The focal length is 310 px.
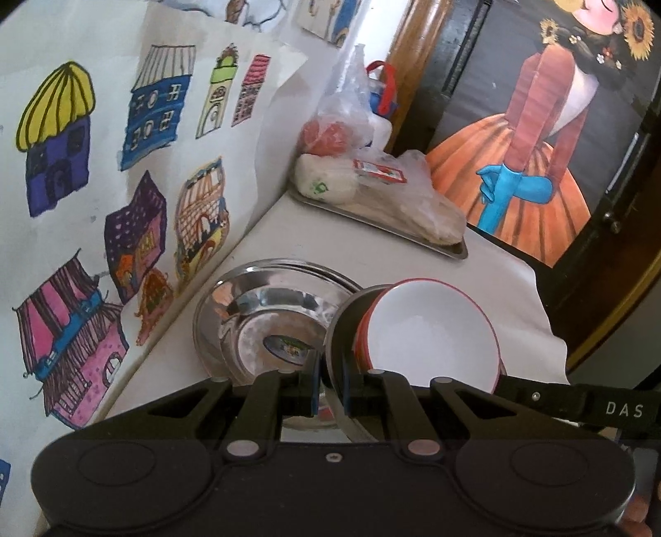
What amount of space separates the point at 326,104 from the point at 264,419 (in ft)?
1.519

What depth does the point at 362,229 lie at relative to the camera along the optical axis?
17.38 inches

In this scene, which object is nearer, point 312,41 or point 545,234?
point 312,41

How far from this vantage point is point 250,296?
257 millimetres

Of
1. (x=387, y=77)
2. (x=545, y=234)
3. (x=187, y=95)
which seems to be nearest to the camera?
(x=187, y=95)

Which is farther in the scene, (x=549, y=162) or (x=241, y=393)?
(x=549, y=162)

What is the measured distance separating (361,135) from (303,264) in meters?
0.256

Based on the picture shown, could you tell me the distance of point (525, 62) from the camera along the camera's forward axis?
526 mm

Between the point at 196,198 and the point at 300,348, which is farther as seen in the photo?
the point at 300,348

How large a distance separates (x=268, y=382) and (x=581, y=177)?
1.030 m

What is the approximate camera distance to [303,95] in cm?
34.5

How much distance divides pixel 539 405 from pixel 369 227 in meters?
0.357

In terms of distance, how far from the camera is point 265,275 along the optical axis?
10.73 inches

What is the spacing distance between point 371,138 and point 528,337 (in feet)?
1.264

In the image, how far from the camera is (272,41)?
0.609 feet

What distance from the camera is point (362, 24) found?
41.1 cm

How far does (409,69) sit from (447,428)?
0.594 metres

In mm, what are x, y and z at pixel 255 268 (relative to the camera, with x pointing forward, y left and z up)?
(270, 69, 14)

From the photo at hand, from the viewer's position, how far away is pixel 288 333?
25.6cm

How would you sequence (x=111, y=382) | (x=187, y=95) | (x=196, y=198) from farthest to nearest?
(x=196, y=198) → (x=111, y=382) → (x=187, y=95)

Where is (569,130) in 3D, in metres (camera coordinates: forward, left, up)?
(0.599, -0.668, 0.437)

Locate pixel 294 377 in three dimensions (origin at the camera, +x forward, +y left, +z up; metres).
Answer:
(0.106, 0.014, -0.033)

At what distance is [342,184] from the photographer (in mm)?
411
